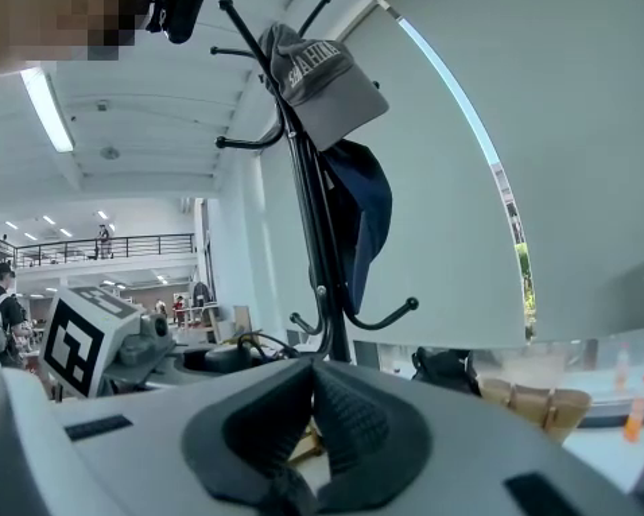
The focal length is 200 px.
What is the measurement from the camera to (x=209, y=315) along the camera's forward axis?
2.69 m

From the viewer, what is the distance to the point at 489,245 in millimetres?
571

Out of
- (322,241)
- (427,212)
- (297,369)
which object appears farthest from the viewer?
(427,212)

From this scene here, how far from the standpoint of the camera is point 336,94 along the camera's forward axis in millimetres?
219

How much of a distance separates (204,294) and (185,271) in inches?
32.24

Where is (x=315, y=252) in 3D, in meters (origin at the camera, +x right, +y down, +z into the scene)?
(-0.008, -0.007, 0.272)

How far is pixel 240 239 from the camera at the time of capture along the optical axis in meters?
1.97

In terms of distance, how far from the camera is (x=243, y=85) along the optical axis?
148.1 cm

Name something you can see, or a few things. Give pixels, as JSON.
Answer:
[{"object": "dark strip", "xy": [274, 512]}]

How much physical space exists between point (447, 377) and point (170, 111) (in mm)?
2813

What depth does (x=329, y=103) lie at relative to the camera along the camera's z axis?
22.6 cm

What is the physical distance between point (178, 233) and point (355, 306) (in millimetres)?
4132

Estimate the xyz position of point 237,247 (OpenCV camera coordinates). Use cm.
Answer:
(-88.4, -11.6, 204.6)

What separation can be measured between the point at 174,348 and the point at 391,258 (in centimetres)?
86.3

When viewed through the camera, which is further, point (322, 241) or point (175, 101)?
point (175, 101)

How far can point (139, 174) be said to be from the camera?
2.07 metres

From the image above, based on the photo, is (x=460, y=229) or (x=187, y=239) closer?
(x=460, y=229)

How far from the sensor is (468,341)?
2.054 feet
